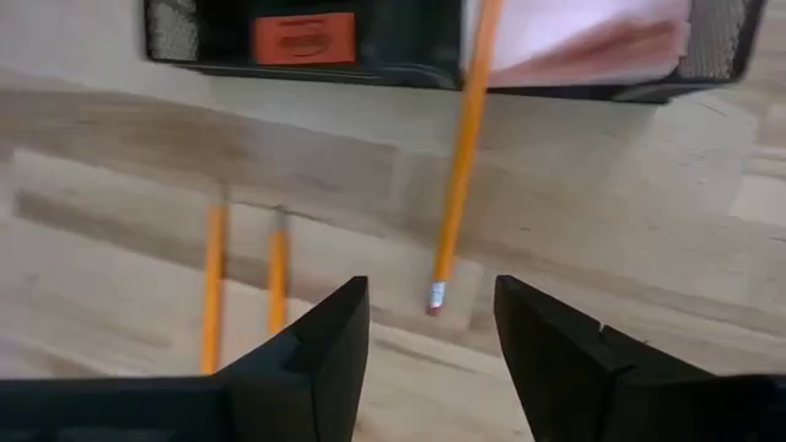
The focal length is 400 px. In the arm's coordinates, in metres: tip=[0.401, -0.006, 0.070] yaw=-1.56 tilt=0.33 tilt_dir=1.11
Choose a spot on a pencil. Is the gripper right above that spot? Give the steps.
Pencil: pixel (458, 160)
Where the gripper would land: (472, 228)
Error right in the image ≈ -0.008 m
Error up in the image ≈ 0.031 m
Image right, in the arm's axes = (cos(yaw), sin(yaw)) = (cos(-1.56), sin(-1.56)) = (0.011, -1.000)
Image up, in the arm's axes = (-sin(yaw), cos(yaw)) = (1.000, 0.011)
Move = error right * image right + error up * image up = -0.008 * (0.011, -1.000) + 0.031 * (1.000, 0.011) = (0.031, 0.008) m
New position = tip + move = (0.401, -0.006) + (0.031, 0.008) = (0.432, 0.002) m
Length of the move = sqrt(0.031^2 + 0.008^2) = 0.032 m
Lined up (within 0.02 m)? 0.032 >= 0.02, so no
